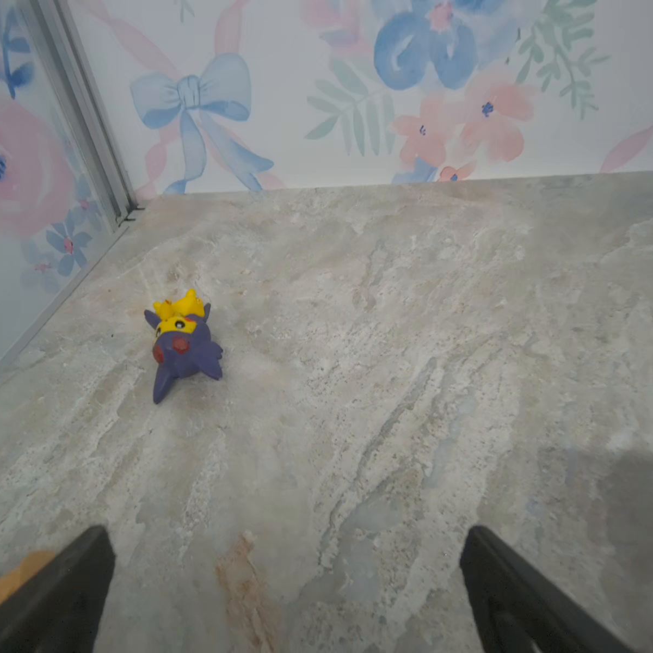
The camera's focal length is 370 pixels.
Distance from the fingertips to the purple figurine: 14.5 centimeters.
